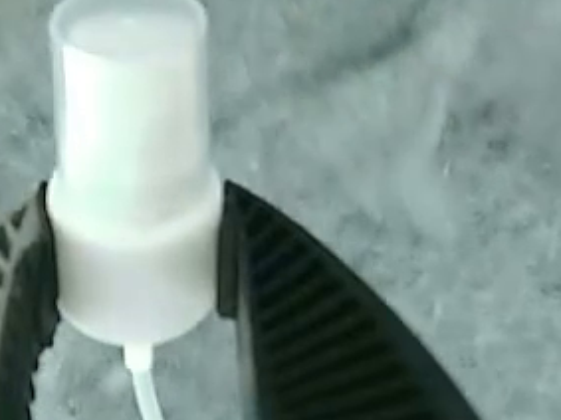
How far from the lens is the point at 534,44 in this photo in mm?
192

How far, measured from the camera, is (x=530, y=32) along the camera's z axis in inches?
7.52

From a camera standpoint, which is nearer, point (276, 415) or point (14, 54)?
point (276, 415)

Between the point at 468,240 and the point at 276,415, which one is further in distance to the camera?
the point at 468,240

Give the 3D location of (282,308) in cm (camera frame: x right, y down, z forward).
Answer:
(0.0, 1.2, 10.9)

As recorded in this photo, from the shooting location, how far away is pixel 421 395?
0.10 meters

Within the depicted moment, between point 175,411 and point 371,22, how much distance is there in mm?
104

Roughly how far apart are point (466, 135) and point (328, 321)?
0.10m

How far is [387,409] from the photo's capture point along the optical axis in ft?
0.31

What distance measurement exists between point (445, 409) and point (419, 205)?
4.47 inches

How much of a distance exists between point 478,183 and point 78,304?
108 mm

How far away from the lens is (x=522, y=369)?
0.22 metres

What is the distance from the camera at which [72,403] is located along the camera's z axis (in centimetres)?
21.9

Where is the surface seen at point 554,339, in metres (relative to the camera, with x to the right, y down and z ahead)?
(0.063, 0.029, 0.220)

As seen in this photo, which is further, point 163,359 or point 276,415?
point 163,359

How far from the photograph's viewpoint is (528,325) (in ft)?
0.71

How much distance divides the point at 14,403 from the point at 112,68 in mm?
39

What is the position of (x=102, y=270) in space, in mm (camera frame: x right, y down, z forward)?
(-24, 8, 119)

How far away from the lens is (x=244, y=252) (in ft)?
0.39

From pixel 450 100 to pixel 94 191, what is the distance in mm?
104

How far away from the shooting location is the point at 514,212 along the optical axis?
0.21 metres
